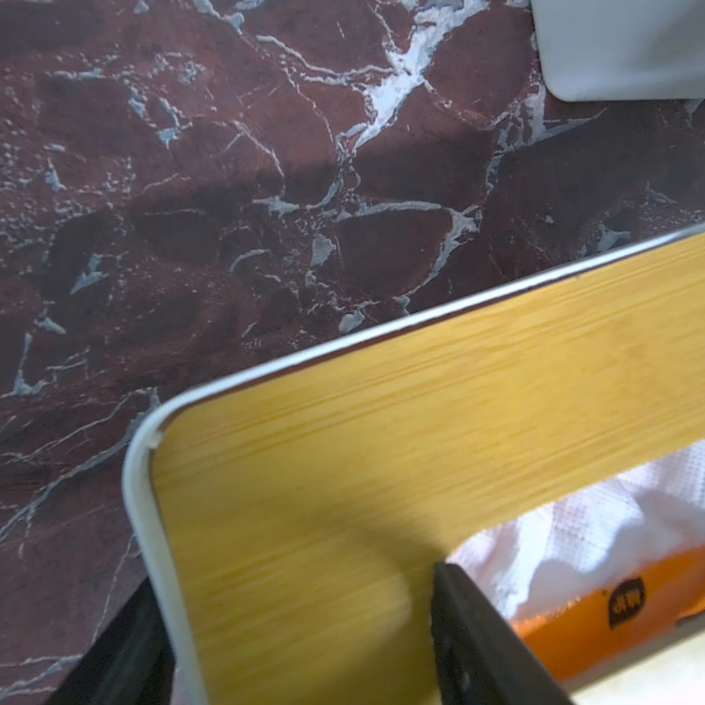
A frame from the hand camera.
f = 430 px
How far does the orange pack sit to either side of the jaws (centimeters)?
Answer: Right 7cm.
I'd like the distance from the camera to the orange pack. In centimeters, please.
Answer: Around 11cm.
